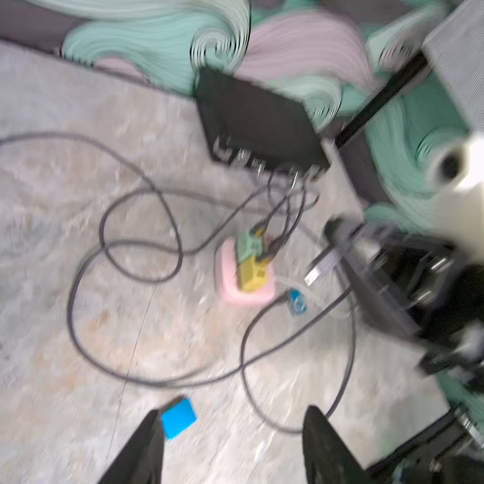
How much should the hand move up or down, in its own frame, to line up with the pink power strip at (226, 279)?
The TCP, moving up or down in the gripper's own frame to center on the pink power strip at (226, 279), needs to go 0.135 metres down.

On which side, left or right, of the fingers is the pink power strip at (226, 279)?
Should be left.

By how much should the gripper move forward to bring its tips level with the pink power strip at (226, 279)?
The pink power strip at (226, 279) is 0.305 metres ahead.

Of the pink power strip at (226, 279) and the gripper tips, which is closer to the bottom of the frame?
The gripper tips are closer to the bottom edge than the pink power strip at (226, 279).

